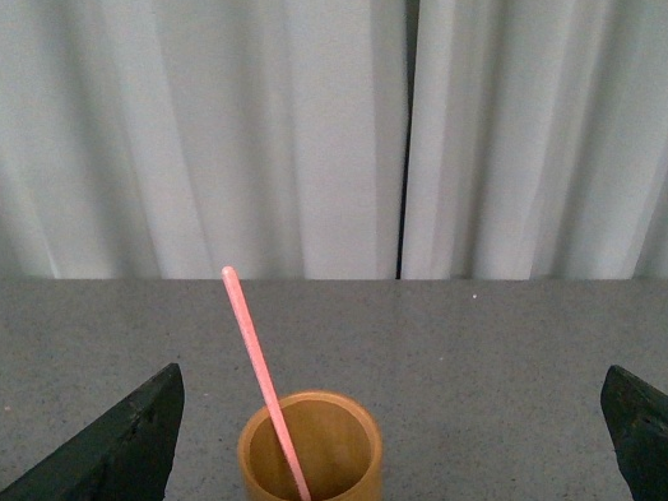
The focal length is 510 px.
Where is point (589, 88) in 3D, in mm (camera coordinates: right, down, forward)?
(295, -187, 583)

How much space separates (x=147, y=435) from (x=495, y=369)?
0.488m

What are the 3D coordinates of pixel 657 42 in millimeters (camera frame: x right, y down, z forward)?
(343, -221, 535)

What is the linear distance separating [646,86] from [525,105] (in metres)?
0.132

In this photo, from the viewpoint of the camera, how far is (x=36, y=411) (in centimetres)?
48.3

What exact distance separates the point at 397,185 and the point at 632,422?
55.7cm

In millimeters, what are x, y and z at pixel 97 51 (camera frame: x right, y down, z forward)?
(-263, -222, 572)

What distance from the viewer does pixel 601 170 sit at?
24.71 inches

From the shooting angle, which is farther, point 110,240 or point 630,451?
point 110,240

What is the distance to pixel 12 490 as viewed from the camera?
6.6 centimetres

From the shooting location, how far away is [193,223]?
0.641m

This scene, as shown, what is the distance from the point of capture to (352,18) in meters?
0.511

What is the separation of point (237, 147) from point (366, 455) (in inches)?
16.61

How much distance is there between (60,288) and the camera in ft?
2.199

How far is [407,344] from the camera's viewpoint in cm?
55.5

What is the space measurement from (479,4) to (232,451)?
0.503 m

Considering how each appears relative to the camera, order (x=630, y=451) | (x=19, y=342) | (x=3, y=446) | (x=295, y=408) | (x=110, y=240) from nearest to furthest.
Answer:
(x=630, y=451) → (x=295, y=408) → (x=3, y=446) → (x=19, y=342) → (x=110, y=240)

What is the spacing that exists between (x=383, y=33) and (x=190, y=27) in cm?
19.8

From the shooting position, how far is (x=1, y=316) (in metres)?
0.619

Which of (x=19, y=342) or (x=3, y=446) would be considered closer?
(x=3, y=446)

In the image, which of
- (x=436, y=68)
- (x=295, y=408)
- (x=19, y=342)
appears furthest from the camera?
(x=19, y=342)

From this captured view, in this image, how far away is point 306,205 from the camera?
63.3 centimetres

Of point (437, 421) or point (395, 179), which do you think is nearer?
point (437, 421)
